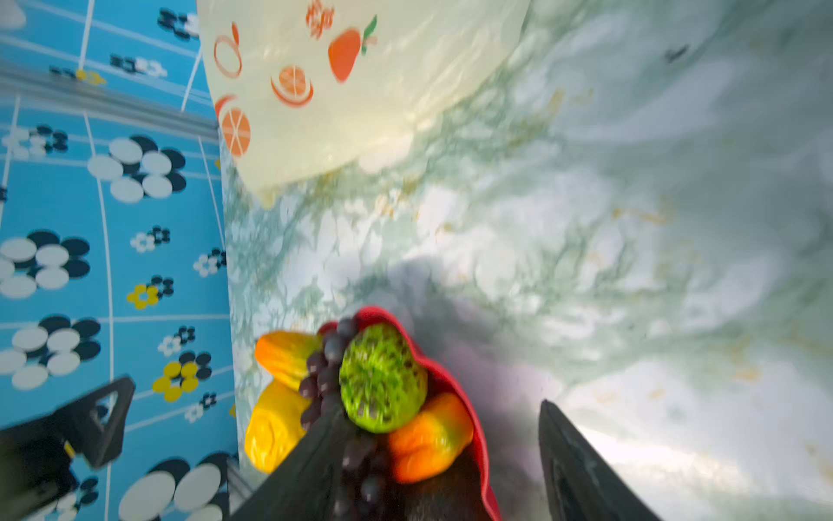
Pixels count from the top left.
Q: Which side edge, right or left, could the yellow fruit near (276, 433) reach only after the longer sideways trip?
A: Right
Q: Sweeping a vertical line from the image's left edge toward its right, would it reach the yellow fruit near (276, 433) before the orange mango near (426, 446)?
A: Yes
